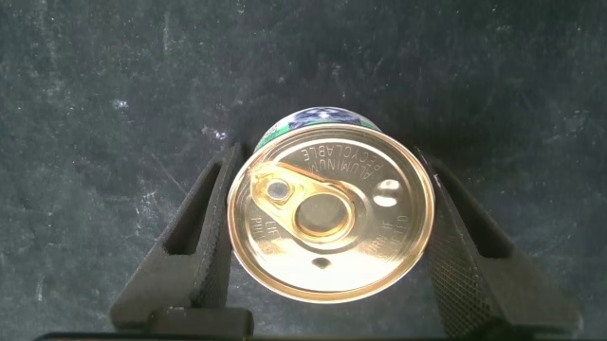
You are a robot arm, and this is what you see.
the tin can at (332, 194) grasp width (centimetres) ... 6.9
